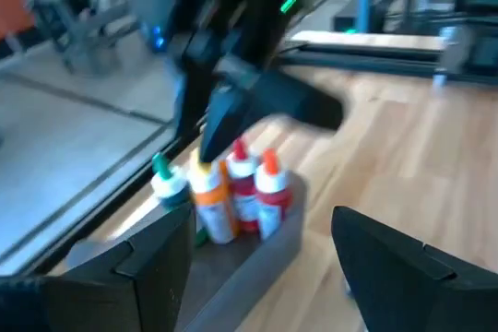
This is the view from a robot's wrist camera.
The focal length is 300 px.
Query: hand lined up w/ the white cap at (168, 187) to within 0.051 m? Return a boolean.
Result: False
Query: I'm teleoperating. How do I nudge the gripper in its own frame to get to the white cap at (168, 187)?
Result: 0.079 m left, 0.056 m down, 0.157 m forward
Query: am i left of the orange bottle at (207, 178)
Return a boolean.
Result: False
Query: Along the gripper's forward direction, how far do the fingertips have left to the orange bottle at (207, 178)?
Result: 0.150 m
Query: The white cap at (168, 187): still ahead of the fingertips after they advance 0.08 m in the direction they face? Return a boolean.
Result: True
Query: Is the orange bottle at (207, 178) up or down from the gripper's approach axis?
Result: Down
